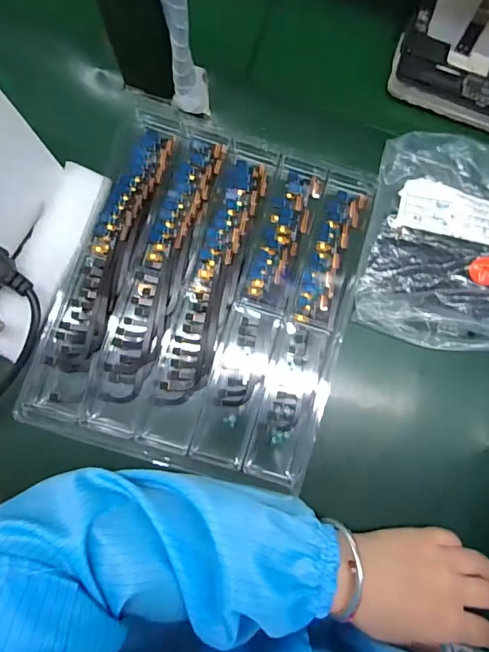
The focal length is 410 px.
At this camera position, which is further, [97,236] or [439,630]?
[97,236]

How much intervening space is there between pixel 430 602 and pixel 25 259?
1.270ft

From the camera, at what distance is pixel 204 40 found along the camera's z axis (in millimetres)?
365

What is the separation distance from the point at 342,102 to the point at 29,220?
0.29 metres

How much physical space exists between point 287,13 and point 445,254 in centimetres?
25.7

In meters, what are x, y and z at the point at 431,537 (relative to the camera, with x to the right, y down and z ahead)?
(0.138, 0.156, 0.295)

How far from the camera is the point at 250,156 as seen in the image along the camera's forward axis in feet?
1.16

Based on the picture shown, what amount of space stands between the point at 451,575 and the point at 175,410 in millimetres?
228

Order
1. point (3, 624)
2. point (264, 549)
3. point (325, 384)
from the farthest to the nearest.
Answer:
point (325, 384)
point (264, 549)
point (3, 624)

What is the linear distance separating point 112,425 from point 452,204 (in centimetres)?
32.1

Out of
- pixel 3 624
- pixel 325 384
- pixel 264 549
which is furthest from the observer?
pixel 325 384

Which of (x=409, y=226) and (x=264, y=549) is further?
(x=409, y=226)

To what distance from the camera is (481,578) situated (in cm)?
28.7

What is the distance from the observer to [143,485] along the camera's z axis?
0.27 meters

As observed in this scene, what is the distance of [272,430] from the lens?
1.046 ft

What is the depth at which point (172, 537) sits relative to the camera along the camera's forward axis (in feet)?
0.82

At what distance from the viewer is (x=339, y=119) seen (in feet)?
1.23

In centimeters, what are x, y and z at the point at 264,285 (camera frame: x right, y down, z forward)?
(1.6, -3.2, 33.9)

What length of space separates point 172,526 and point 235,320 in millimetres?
153

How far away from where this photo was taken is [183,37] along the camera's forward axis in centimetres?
29.2

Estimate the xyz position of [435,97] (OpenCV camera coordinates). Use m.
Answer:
(0.166, -0.198, 0.360)

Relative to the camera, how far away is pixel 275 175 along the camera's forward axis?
353mm

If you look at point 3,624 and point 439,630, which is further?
point 439,630
